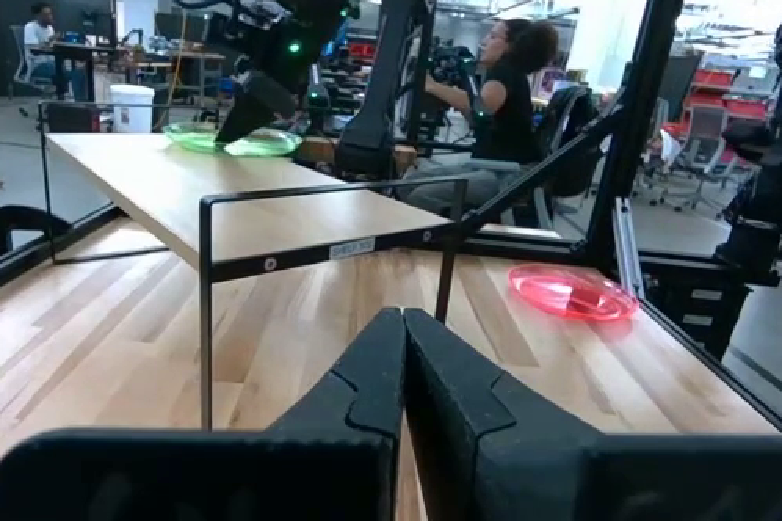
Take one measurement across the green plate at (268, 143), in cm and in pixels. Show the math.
True size ≈ 14.4 cm
Edge pixels: (167, 135), (297, 146)
Size in pixels = √((297 - 167)² + (146 - 135)²) = 130 px
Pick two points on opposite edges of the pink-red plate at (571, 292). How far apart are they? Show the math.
True size ≈ 16.5 cm
Edge pixels: (511, 286), (637, 300)
Size in pixels = √((637 - 511)² + (300 - 286)²) = 127 px
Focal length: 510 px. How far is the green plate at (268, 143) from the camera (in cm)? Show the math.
Distance = focal length × true size / size in pixels = 510 × 14.4 / 130 = 56.5 cm
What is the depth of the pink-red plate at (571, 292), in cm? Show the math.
Distance = focal length × true size / size in pixels = 510 × 16.5 / 127 = 66.3 cm
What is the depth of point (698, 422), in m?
0.42
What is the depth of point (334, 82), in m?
1.97
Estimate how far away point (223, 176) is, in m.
0.44
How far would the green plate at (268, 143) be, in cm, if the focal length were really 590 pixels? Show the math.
Distance = focal length × true size / size in pixels = 590 × 14.4 / 130 = 65.4 cm
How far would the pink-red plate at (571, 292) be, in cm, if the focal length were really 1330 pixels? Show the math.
Distance = focal length × true size / size in pixels = 1330 × 16.5 / 127 = 172.8 cm
